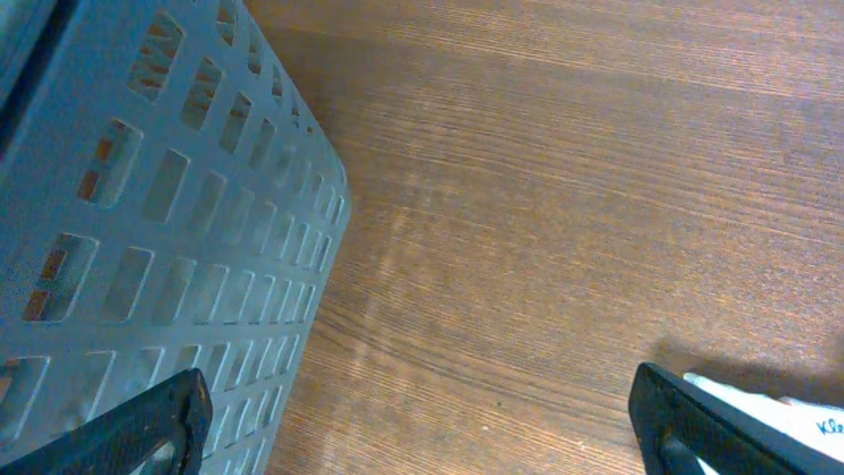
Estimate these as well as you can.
As shown by the wrist cam, the gripper reaches the grey slotted basket @ x=174, y=190 in aim by moving up.
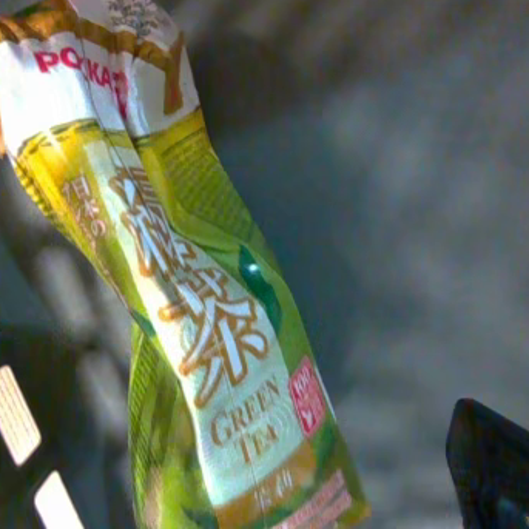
As shown by the wrist cam, the gripper reaches the snack bag @ x=77, y=64 in aim by moving up.
